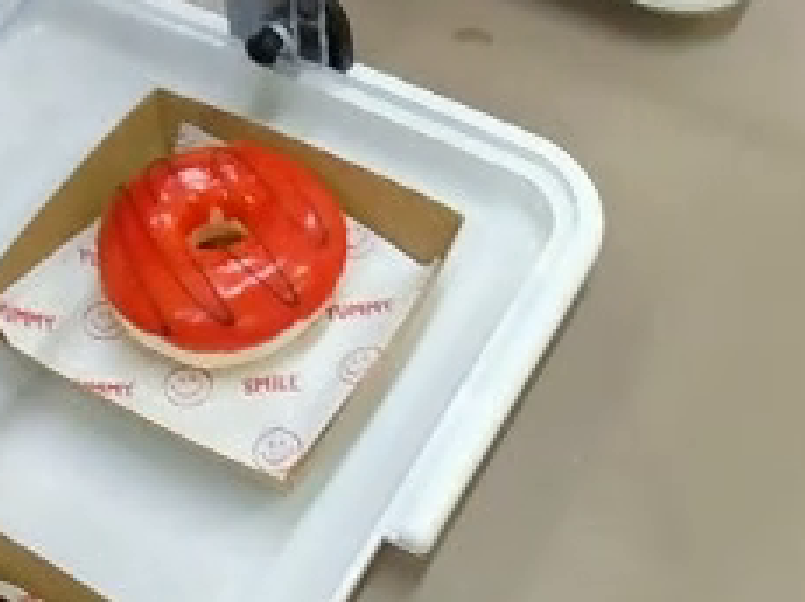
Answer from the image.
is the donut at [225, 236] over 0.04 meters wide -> yep
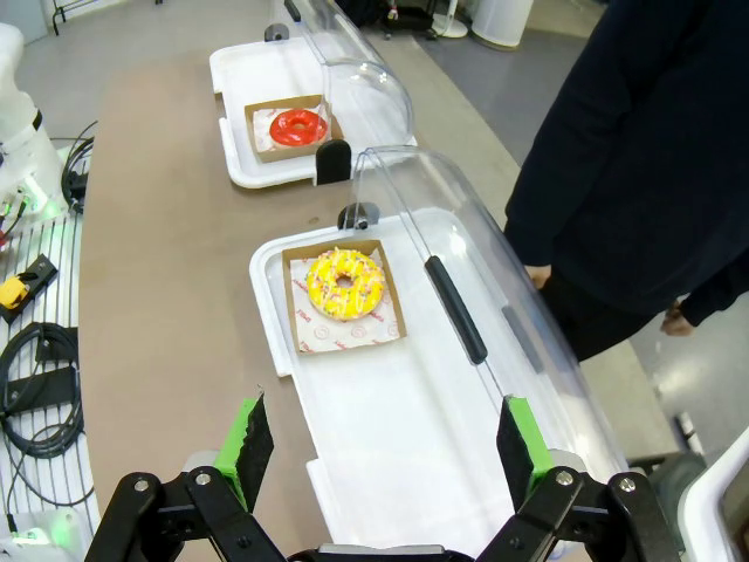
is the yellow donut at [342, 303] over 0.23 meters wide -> nope
